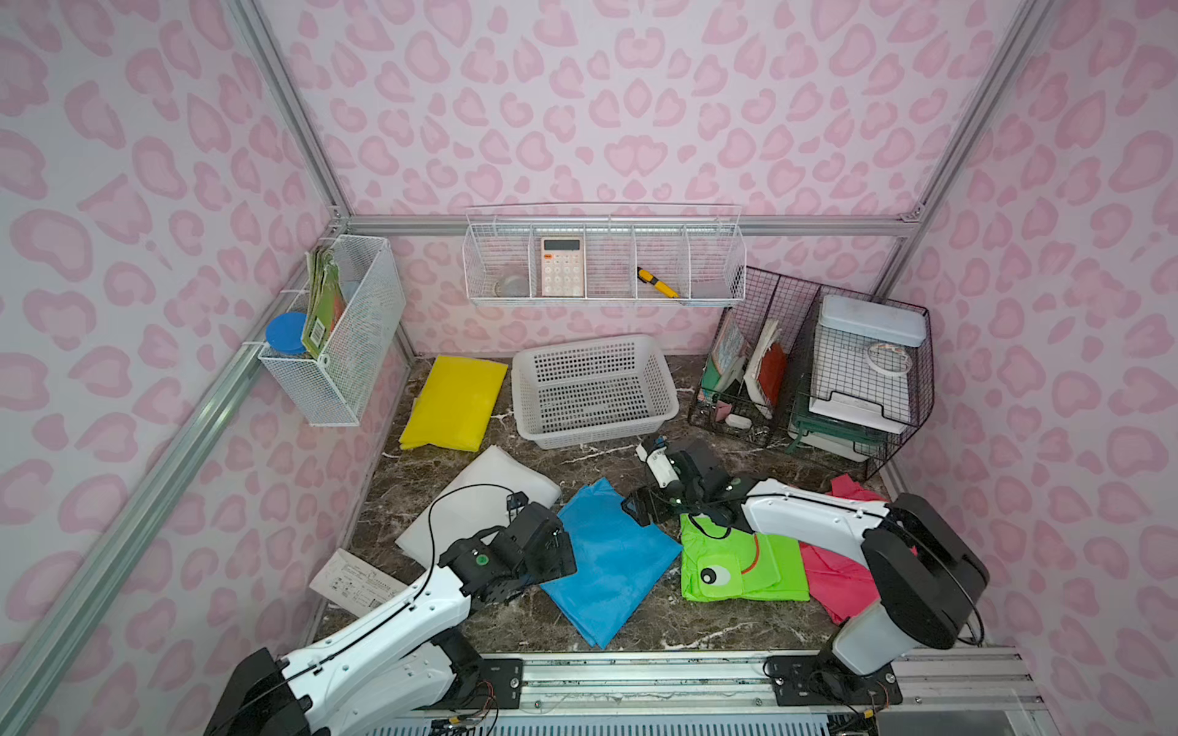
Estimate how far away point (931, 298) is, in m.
0.971
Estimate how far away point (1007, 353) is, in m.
0.800
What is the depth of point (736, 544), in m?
0.876
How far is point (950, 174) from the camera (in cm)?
87.5
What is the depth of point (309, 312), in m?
0.669
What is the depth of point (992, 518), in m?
0.834
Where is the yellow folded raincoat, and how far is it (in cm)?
(454, 408), 111.8 cm
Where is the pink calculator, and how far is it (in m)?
(562, 259), 0.953 m
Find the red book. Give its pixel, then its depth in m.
(765, 377), 1.082 m
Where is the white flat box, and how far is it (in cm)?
(862, 384), 89.0 cm
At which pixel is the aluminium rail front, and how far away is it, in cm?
(936, 692), 73.7 cm
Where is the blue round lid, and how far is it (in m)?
(286, 326), 0.667 m
